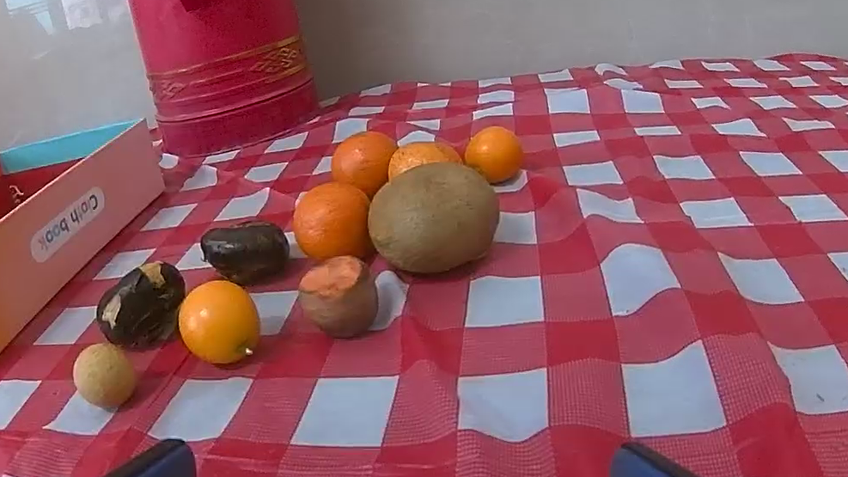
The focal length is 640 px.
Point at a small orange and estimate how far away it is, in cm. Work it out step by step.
Position in the image: (218, 319)
Opposite edges: (219, 278), (219, 364)
Apparent size = 364 - 278 = 86 px
Actual size ~ 3.3 cm
Depth = focal length * actual size / apparent size = 640 * 3.3 / 86 = 24.6 cm
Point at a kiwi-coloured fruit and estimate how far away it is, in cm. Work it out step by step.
Position in the image: (433, 218)
Opposite edges: (373, 242), (495, 193)
Apparent size = sqrt((495 - 373)**2 + (242 - 193)**2) = 131 px
Actual size ~ 5.6 cm
Depth = focal length * actual size / apparent size = 640 * 5.6 / 131 = 27.4 cm
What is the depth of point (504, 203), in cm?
33.0
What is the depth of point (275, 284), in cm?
29.4
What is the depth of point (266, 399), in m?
0.224
